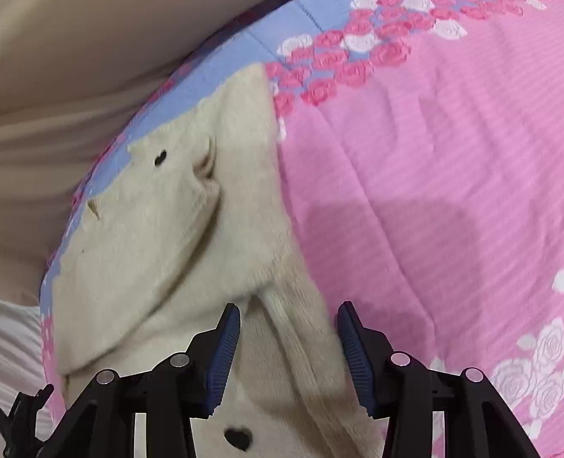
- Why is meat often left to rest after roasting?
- So it keeps its juices
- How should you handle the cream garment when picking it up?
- Pinch a fold of the fabric gently and lift slowly so it doesn't snag or drag the bedding along.
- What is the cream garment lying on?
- The cream garment is lying on a pink floral bed cover.
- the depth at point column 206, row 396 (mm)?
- Approximately 63 mm
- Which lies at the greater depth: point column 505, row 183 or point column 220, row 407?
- Point column 220, row 407
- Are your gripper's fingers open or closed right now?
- The gripper is open, with its black fingers spread apart.
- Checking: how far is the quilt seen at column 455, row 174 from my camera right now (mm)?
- Approximately 110 mm
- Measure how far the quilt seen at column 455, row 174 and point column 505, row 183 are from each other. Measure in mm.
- Approximately 29 mm
